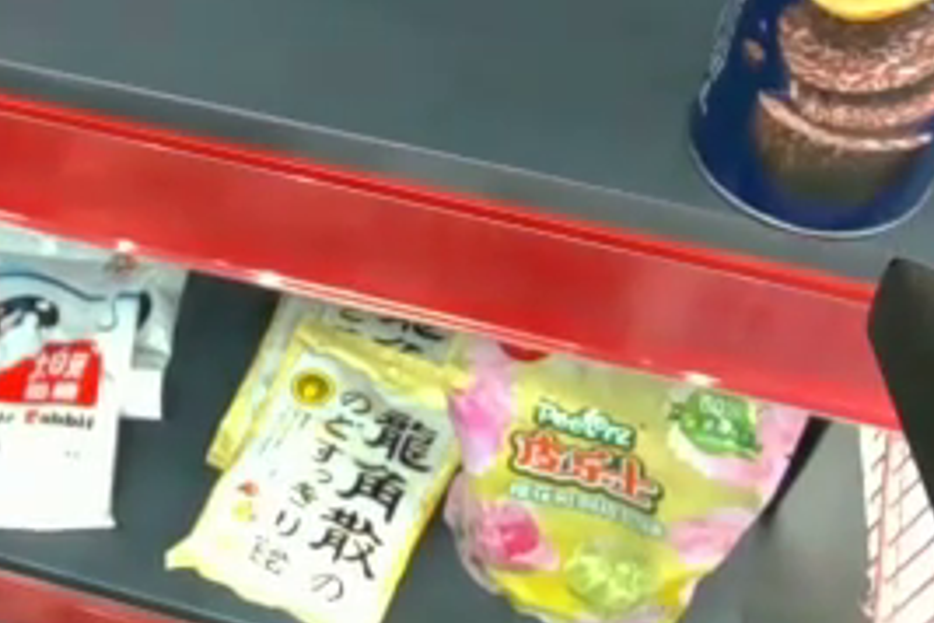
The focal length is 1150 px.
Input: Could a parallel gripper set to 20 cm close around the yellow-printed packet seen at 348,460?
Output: Yes
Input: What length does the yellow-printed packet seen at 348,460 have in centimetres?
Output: 17.3 cm
